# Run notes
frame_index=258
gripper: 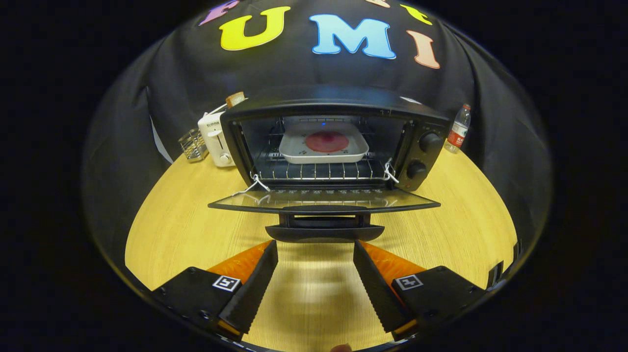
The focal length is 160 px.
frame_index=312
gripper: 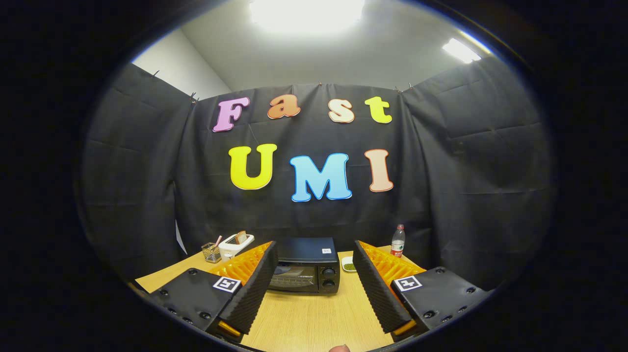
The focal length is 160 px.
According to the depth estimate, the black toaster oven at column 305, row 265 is 38.9 cm from the camera.
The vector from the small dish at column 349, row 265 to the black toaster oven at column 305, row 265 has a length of 29.0 cm.
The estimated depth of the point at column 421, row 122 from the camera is 90.8 cm.
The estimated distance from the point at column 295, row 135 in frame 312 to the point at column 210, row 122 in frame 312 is 70.9 cm.
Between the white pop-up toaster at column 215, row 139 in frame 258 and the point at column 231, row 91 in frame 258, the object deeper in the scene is the point at column 231, row 91 in frame 258.
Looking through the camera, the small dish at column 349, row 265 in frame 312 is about 57.5 cm away.
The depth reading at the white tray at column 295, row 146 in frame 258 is 28.2 cm.
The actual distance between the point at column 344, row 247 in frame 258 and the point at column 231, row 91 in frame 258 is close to 73.7 cm.
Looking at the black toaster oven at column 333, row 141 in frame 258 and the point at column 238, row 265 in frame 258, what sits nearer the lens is the point at column 238, row 265 in frame 258.
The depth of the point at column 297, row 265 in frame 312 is 38.7 cm.
